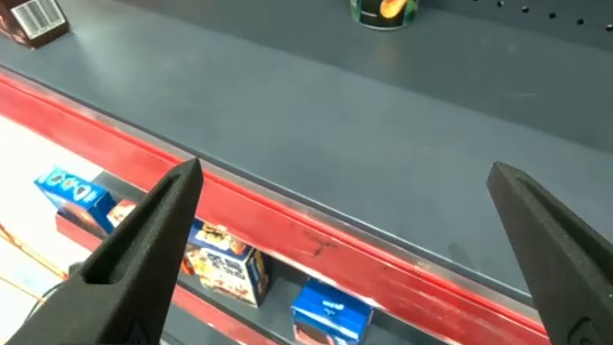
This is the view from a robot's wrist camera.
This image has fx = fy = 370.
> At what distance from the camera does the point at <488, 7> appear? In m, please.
0.404 m
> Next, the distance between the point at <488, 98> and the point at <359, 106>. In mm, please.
120 mm
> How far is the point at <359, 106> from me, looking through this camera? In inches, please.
12.9 in
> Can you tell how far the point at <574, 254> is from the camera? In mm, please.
81 mm
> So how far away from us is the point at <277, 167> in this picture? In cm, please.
28.5 cm
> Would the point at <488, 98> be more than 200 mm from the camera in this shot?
Yes
